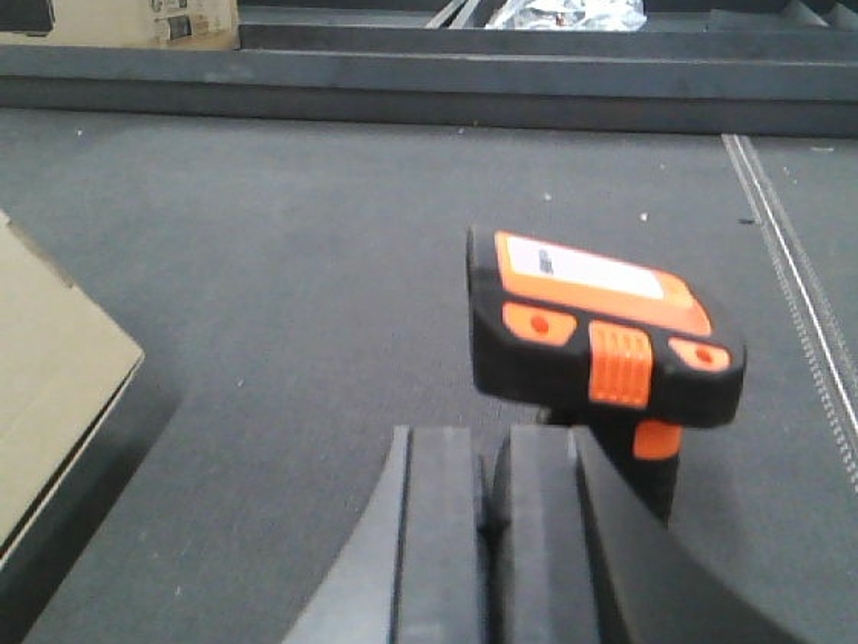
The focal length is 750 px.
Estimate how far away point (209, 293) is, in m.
0.580
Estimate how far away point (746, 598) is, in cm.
34.9
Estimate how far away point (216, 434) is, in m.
0.448
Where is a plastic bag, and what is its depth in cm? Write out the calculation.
Pixel: (556, 2)
Edge pixels: (507, 0), (641, 0)
Size in pixels = 641 − 507 = 134 px
Actual size ≈ 27.7 cm
Distance = focal length × actual size / size in pixels = 750 × 27.7 / 134 = 155.0 cm
